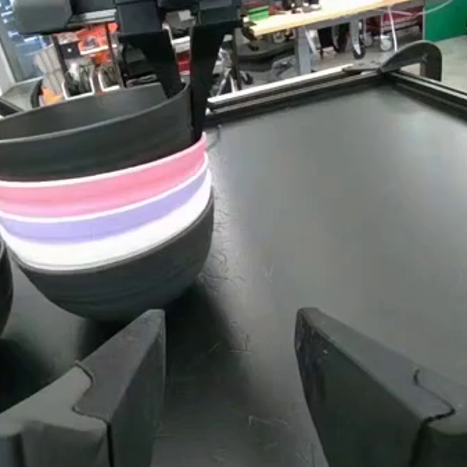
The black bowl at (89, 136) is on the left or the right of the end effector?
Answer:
It's left for the black bowl at (89, 136).
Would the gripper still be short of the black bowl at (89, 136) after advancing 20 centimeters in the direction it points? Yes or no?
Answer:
no
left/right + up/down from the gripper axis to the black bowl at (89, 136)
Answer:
Move 6.0 centimeters left and 3.1 centimeters up.
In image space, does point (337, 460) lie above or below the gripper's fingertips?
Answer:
In the image, point (337, 460) is below the gripper's fingertips.
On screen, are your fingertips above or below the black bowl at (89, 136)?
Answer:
In the picture, the fingertips are below the black bowl at (89, 136).
